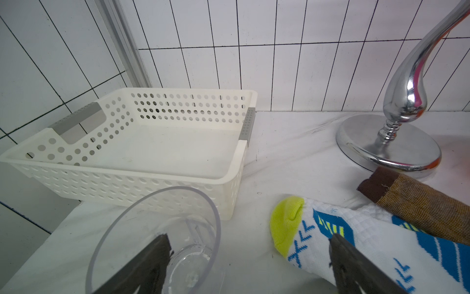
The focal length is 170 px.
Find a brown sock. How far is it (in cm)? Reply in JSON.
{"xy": [419, 206], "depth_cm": 17.6}
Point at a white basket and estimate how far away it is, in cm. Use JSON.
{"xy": [127, 188], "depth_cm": 18.6}
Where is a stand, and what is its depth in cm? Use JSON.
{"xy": [404, 102], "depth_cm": 23.6}
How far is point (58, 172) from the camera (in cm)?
18.9
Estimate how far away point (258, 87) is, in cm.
42.5
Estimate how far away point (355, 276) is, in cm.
6.3
